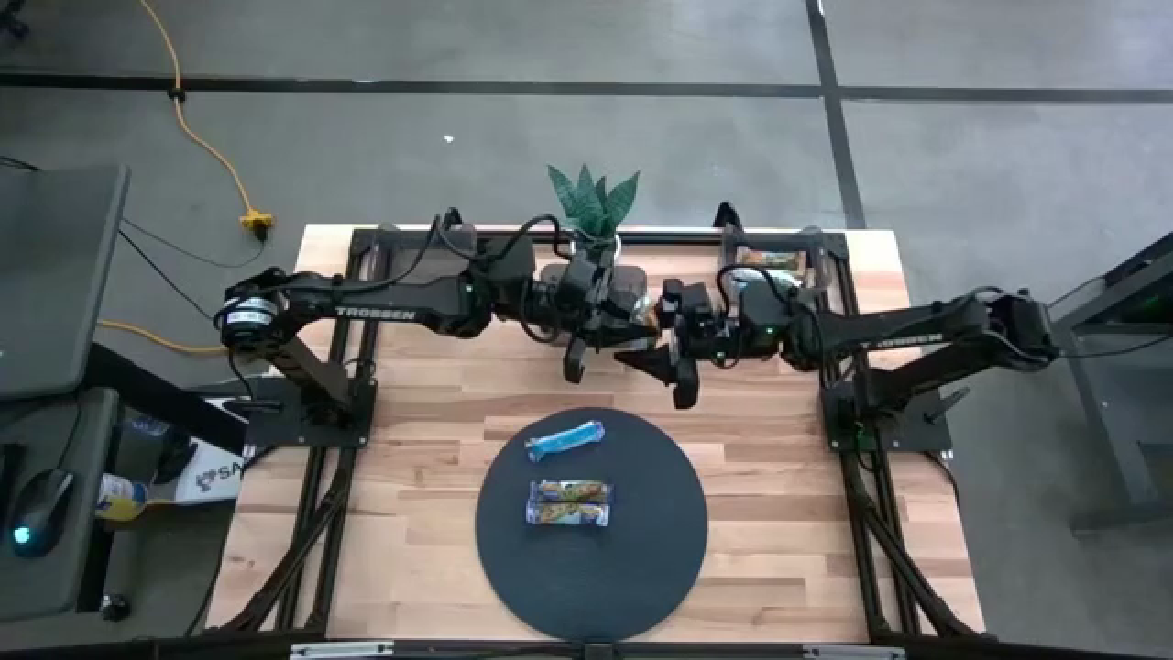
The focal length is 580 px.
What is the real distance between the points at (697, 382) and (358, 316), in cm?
41.2
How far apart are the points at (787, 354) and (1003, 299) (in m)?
0.27
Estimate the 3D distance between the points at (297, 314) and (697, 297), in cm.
46.5
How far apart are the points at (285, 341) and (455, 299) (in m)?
0.20
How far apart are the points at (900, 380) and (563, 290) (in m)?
0.54
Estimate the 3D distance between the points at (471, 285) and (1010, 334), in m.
0.66
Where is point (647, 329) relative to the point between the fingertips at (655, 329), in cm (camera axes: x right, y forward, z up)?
-1.0, -0.9, 0.0
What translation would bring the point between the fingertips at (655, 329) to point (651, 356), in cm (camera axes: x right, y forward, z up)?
-0.5, 0.0, -3.4
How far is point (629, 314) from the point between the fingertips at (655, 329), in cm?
3.7
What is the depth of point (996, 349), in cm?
67.4
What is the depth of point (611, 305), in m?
0.74
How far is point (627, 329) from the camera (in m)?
0.72
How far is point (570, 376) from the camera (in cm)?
69.5
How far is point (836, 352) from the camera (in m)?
0.73
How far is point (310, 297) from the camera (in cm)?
65.9
